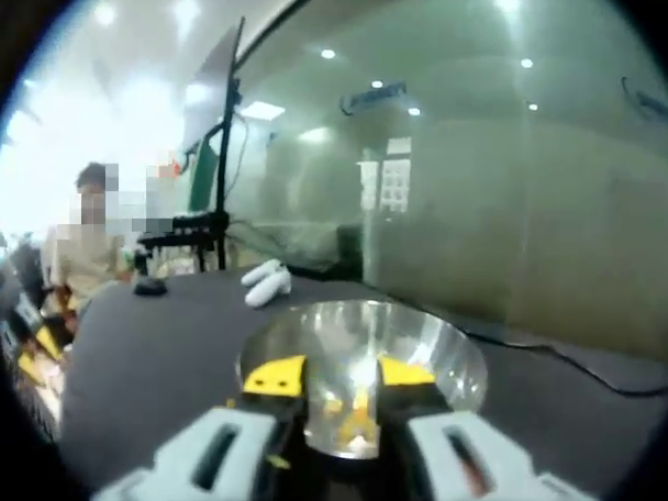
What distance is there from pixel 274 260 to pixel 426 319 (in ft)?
1.49

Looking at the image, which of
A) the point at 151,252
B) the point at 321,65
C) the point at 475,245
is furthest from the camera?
the point at 151,252

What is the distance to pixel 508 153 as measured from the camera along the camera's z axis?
0.32 m

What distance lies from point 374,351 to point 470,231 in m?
0.33

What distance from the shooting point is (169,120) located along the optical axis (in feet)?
7.74

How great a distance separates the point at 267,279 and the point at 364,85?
58.9 cm

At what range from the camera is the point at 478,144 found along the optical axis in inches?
14.16

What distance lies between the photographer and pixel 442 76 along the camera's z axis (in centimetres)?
37.5

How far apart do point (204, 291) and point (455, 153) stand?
637mm

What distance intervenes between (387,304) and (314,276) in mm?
382

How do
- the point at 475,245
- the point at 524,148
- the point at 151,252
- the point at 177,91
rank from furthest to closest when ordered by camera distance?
1. the point at 177,91
2. the point at 151,252
3. the point at 475,245
4. the point at 524,148

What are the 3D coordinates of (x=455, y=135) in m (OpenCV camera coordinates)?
(0.253, -0.243, 0.394)

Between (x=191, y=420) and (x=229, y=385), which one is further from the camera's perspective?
(x=229, y=385)

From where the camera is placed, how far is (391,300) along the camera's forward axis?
1.589 feet

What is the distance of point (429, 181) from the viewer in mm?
464

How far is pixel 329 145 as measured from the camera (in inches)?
26.75

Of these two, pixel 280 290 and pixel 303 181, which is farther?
pixel 303 181

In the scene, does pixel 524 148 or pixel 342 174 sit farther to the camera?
pixel 342 174

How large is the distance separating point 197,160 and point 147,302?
0.45m

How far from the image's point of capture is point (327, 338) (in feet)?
0.76

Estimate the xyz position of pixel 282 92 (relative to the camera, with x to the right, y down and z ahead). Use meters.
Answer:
(-0.234, -0.703, 0.838)

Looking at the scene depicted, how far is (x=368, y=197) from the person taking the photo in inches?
23.71

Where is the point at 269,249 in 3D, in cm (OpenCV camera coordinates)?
(-29.4, -0.3, 102.9)
